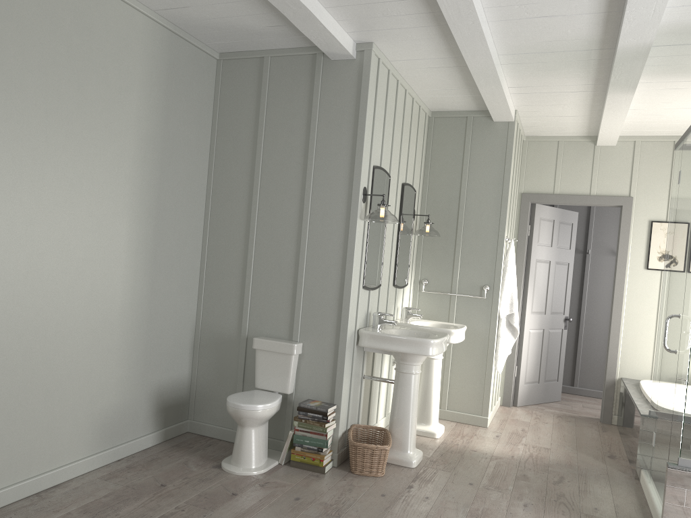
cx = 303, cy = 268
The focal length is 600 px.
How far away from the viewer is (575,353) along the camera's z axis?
708 centimetres

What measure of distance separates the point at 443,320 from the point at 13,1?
4087 millimetres

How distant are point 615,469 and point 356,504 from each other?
88.8 inches

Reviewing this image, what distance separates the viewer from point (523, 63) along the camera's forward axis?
4.00 m

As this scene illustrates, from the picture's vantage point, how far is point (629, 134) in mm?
5669

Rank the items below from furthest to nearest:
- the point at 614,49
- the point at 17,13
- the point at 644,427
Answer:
the point at 644,427, the point at 614,49, the point at 17,13

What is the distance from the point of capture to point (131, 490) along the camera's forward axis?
3287 mm

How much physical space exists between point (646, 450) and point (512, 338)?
1.47m

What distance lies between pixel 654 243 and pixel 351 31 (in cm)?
377

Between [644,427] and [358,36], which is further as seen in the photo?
[644,427]

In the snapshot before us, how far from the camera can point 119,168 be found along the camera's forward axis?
11.5 ft

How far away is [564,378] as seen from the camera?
7.12 m

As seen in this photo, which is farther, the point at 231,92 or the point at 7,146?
the point at 231,92

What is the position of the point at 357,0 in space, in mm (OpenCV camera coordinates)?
(297, -1460, 3248)

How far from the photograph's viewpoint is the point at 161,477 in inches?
138

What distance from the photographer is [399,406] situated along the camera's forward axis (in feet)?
13.5

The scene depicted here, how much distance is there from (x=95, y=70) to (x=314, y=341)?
83.5 inches

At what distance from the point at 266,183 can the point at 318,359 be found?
49.8 inches

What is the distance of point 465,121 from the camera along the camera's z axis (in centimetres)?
535

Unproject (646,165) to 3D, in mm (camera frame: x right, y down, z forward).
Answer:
(3260, -977, 5666)

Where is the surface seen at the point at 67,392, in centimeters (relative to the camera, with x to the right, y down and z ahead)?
(-130, 69, 329)

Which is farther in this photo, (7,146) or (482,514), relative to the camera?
(482,514)

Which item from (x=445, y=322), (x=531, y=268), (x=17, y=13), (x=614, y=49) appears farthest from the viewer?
(x=531, y=268)
